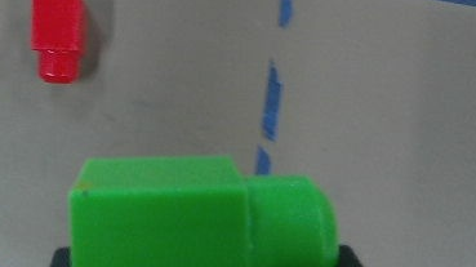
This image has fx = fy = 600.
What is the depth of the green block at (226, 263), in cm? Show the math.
Actual size ≈ 6.2 cm
Edges: (72, 263), (334, 263)
Size in pixels = 334 − 72 = 262 px
Distance = focal length × actual size ÷ size in pixels = 600 × 6.2 ÷ 262 = 14.2 cm
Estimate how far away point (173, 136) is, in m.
0.409
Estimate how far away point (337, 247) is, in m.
0.146
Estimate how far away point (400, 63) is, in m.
0.411
